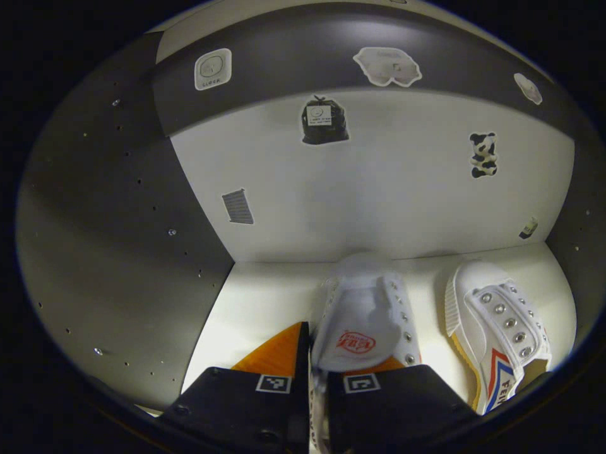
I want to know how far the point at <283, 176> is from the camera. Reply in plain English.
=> Roughly 6.7 inches from the viewpoint.
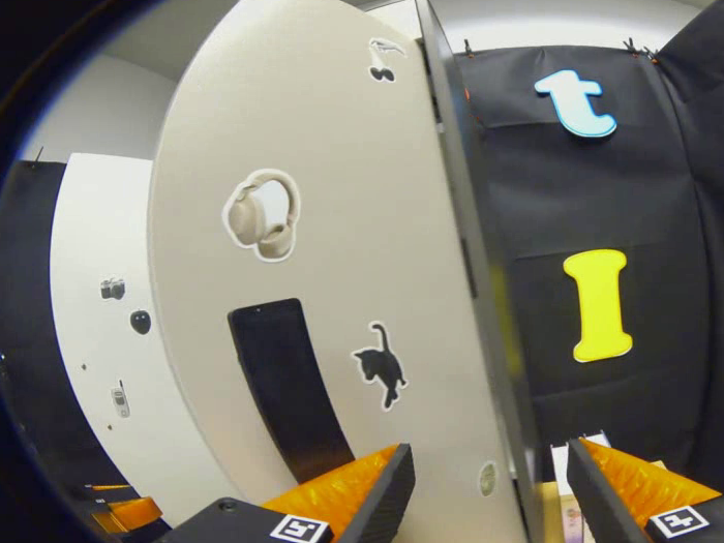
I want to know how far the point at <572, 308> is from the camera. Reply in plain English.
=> Roughly 24.1 inches from the viewpoint.
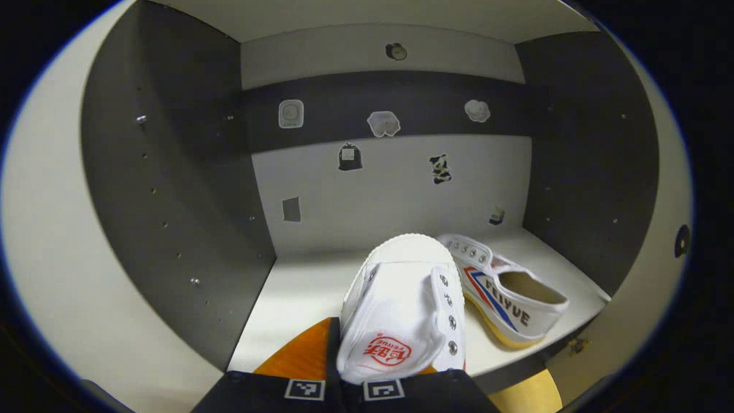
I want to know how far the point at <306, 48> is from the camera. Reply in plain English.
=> Roughly 10.6 inches from the viewpoint.
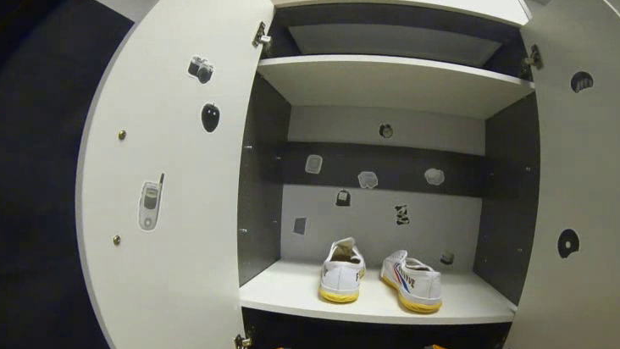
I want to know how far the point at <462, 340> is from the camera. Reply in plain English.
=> Roughly 17.8 inches from the viewpoint.
